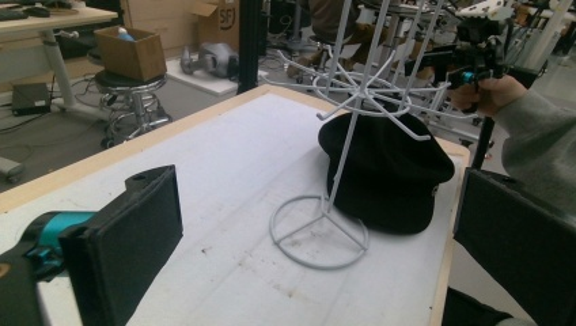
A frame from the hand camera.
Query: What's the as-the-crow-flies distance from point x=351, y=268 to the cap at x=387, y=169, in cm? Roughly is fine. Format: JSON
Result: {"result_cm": 16}
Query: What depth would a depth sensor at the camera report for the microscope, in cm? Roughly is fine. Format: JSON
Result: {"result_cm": null}
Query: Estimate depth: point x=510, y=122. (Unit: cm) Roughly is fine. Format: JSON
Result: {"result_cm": 46}
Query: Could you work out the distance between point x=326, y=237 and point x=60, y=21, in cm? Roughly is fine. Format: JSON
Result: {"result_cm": 157}
